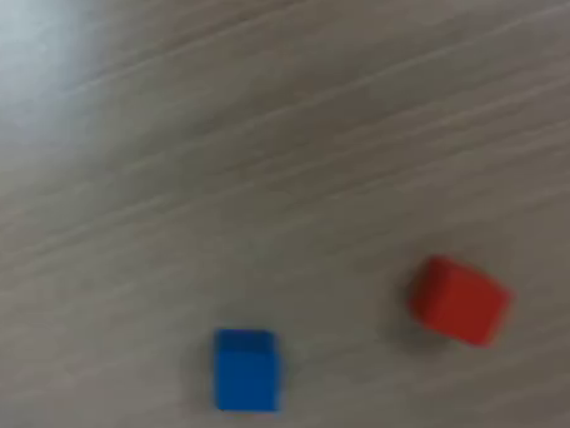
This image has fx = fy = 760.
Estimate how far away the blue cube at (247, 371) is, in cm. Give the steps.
Real size ~ 3.5 cm
Edges: (247, 329), (247, 411)
Size in the image = 411 - 329 = 82 px
Distance from the camera = focal length * real size / size in the image = 760 * 3.5 / 82 = 32.4 cm
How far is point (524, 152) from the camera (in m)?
0.308
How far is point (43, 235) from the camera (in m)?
0.326
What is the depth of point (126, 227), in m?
0.323
